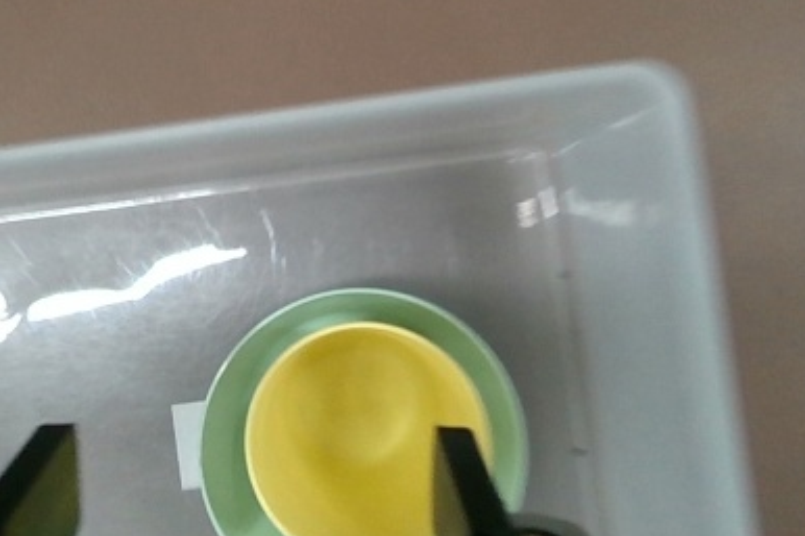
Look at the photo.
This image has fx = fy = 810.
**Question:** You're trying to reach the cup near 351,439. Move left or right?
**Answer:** right

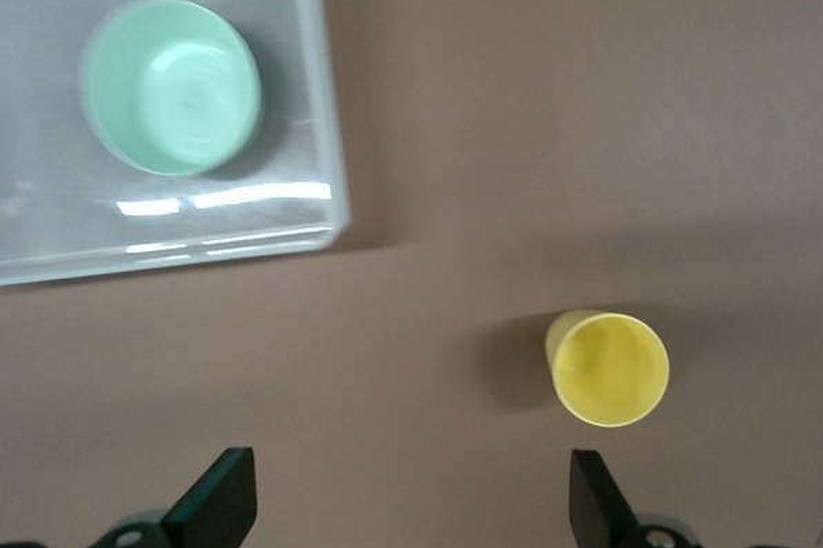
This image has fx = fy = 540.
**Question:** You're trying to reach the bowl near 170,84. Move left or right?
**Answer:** left

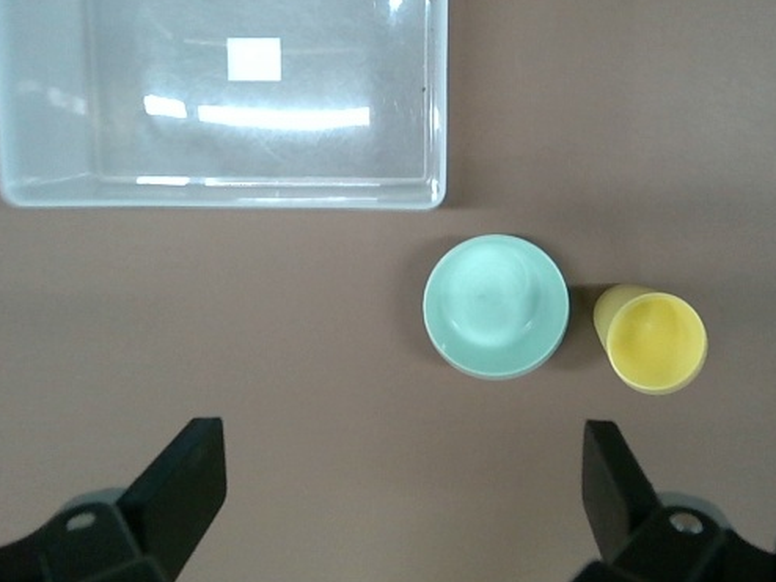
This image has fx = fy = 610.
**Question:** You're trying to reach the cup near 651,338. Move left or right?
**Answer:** right

